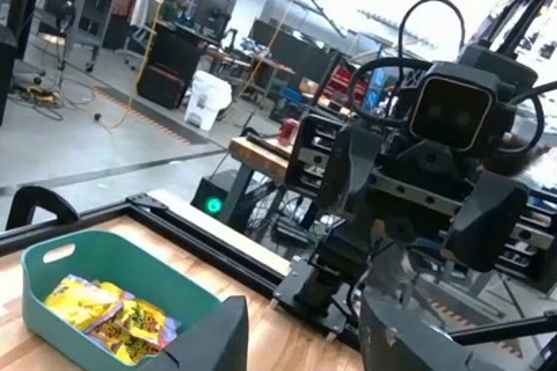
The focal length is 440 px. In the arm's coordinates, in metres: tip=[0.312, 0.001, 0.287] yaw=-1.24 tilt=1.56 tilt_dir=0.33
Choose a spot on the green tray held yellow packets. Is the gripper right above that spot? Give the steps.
Green tray held yellow packets: pixel (110, 312)
Spot straight below the gripper: below the image
Gap right in the image ≈ -0.092 m
Gap up in the image ≈ 0.331 m
Image right, in the arm's axes = (cos(yaw), sin(yaw)) = (cos(-1.24), sin(-1.24)) = (0.325, -0.946)
Image up, in the arm's axes = (-sin(yaw), cos(yaw)) = (0.946, 0.325)
Move = gap right * image right + gap up * image up = -0.092 * (0.325, -0.946) + 0.331 * (0.946, 0.325) = (0.283, 0.195) m
Target = tip + move = (0.312, 0.001) + (0.283, 0.195) = (0.595, 0.196) m
Length of the move = sqrt(0.283^2 + 0.195^2) = 0.344 m
Lined up (within 0.02 m)? 0.344 >= 0.02, so no
